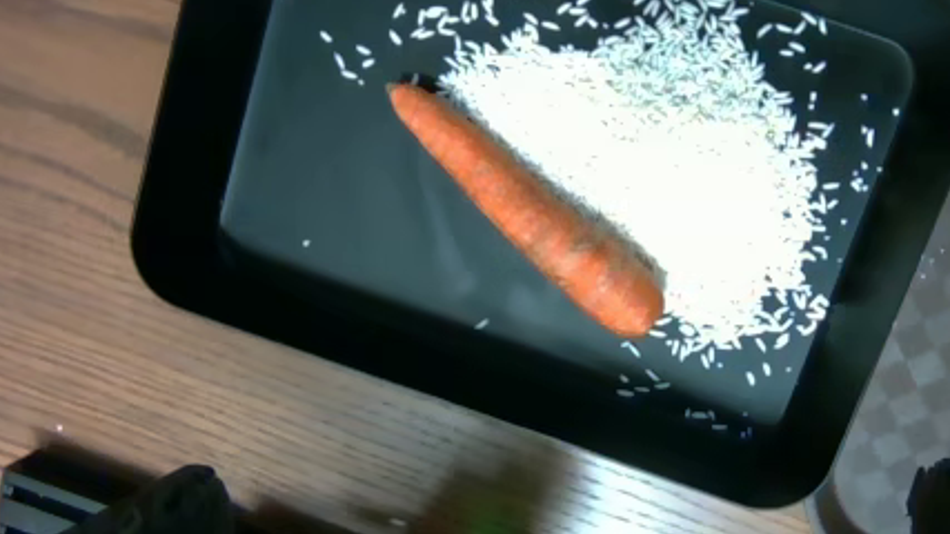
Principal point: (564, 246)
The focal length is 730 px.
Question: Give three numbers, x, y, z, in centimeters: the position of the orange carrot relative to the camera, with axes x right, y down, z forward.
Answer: (0.4, 0.3, 26.8)

